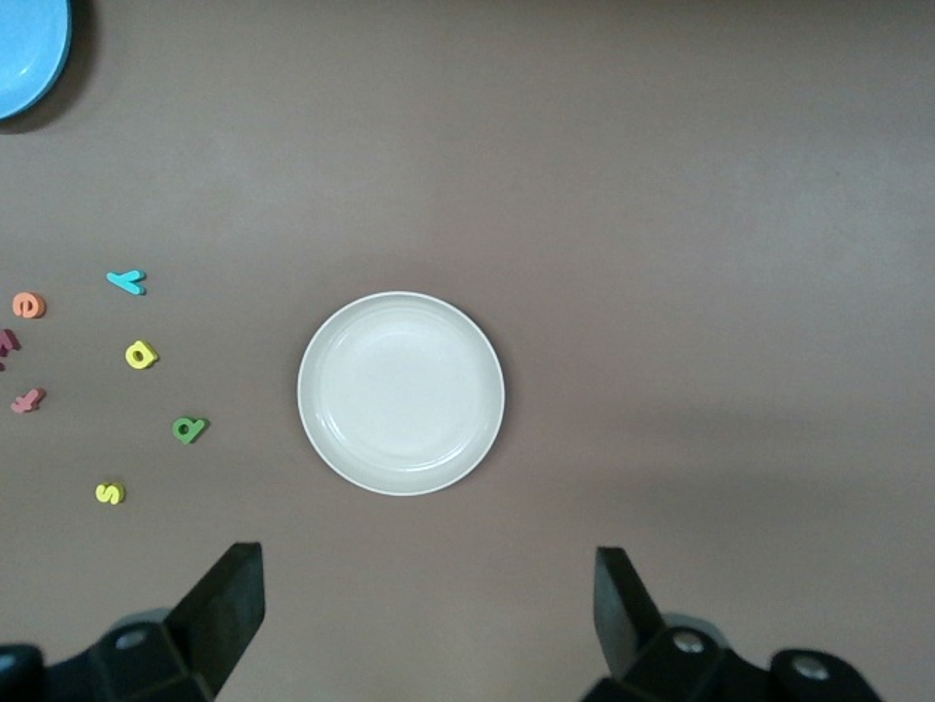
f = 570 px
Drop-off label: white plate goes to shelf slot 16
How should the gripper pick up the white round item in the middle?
Grip it gently by the rim and keep it level so it doesn't slip or chip.

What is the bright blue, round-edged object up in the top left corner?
A blue plate or dish

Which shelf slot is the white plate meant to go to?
Slot 16

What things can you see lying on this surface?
Two plates and several colourful small letters

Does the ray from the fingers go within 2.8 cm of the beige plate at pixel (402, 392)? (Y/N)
N

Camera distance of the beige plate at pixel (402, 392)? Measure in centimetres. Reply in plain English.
It's about 56.1 cm away.

